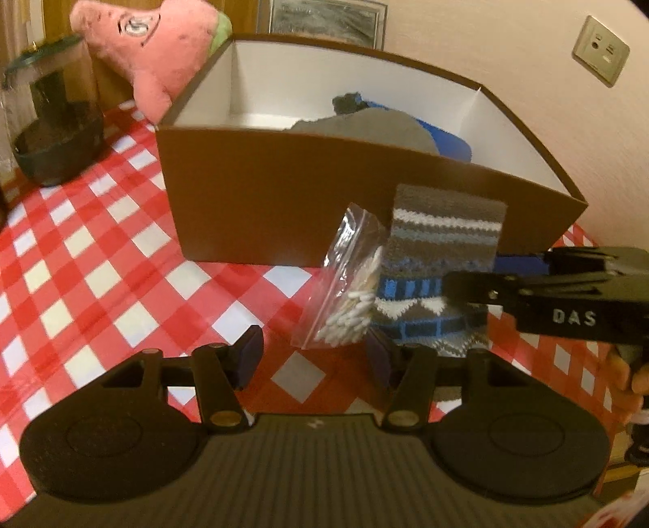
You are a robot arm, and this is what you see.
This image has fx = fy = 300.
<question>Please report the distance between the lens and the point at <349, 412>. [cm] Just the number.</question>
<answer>18.1</answer>
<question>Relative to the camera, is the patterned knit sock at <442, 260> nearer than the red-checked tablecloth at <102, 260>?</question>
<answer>Yes</answer>
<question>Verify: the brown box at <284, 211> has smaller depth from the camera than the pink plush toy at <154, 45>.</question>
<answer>Yes</answer>
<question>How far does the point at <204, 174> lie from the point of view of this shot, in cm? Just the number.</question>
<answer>15.8</answer>
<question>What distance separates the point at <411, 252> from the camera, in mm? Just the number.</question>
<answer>171</answer>
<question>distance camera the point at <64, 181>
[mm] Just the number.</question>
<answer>245</answer>
